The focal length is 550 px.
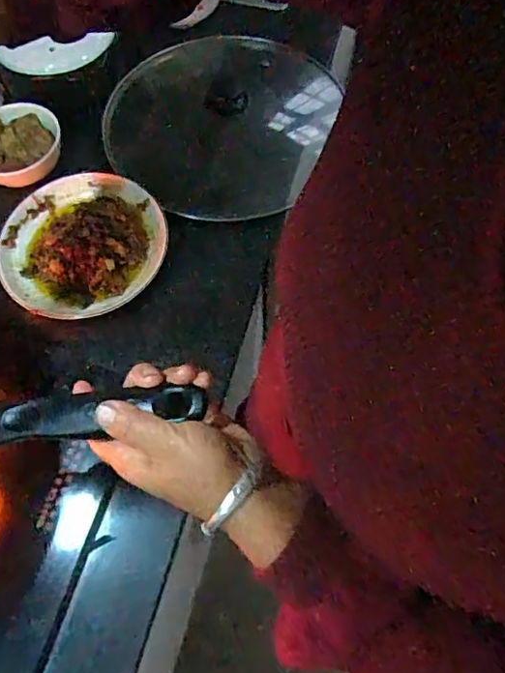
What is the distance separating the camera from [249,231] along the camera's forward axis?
661 mm

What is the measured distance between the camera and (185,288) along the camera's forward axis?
0.653 metres

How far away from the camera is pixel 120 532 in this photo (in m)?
0.542

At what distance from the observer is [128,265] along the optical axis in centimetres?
61.6

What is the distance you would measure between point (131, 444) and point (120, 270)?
0.310m

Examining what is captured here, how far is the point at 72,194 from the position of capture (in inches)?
25.54

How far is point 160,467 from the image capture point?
0.348 meters

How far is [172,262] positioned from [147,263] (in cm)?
3.8

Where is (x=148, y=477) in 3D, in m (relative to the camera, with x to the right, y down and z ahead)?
(-0.069, 0.080, 0.351)

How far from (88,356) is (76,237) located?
0.135 m

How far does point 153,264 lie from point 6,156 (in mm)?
243

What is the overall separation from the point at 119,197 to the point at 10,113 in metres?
0.183

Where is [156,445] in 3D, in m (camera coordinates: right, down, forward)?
(-0.064, 0.061, 0.347)

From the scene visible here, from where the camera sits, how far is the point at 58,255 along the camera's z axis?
0.589 metres

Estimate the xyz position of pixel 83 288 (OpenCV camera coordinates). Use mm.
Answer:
(-198, -59, 604)

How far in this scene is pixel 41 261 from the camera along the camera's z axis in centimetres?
59.7

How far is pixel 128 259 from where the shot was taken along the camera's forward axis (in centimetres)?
61.7
